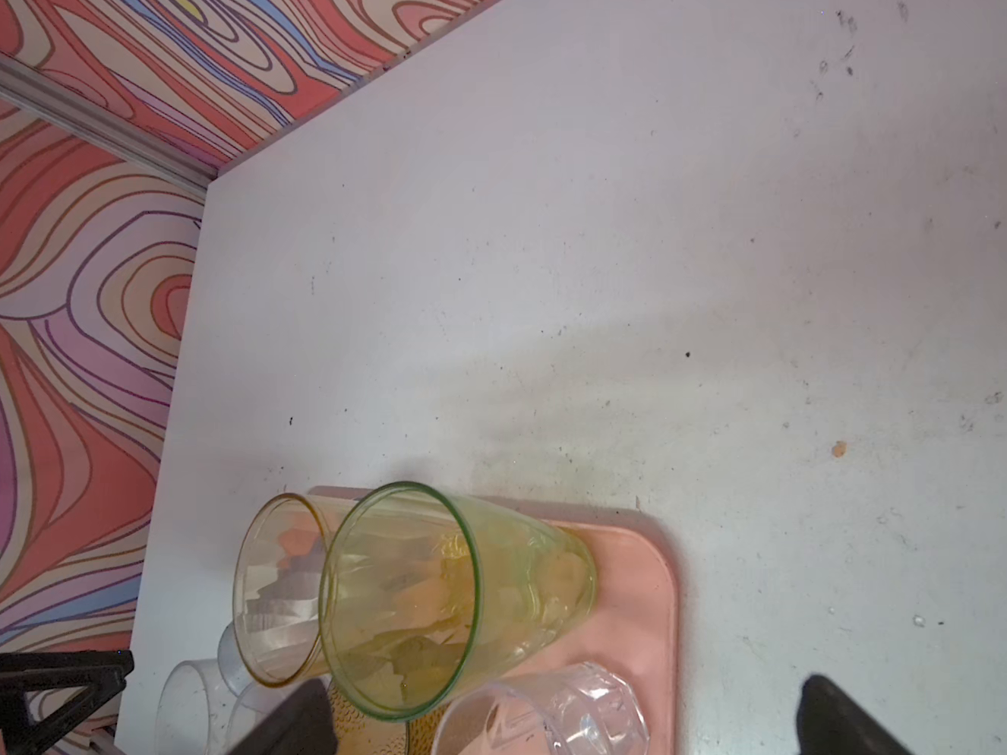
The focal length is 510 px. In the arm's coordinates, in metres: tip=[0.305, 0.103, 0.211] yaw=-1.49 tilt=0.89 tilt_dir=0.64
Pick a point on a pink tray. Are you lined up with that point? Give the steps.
Pink tray: pixel (628, 633)
Spot straight below the gripper: (763, 609)
Offset right in the picture: about -0.073 m
Offset up in the picture: about -0.015 m
Picture right, in the arm's axes = (cos(yaw), sin(yaw)) = (cos(-1.49), sin(-1.49)) = (0.081, -0.997)
Picture up, in the arm's axes = (-sin(yaw), cos(yaw)) = (0.997, 0.081)
Move = offset right * picture right + offset up * picture up = -0.073 * (0.081, -0.997) + (-0.015) * (0.997, 0.081) = (-0.021, 0.072) m
New position = tip + move = (0.305, 0.103) + (-0.021, 0.072) = (0.284, 0.175) m
Length of the move = sqrt((-0.021)^2 + 0.072^2) = 0.075 m
Lined up (within 0.02 m)? 0.075 >= 0.02, so no
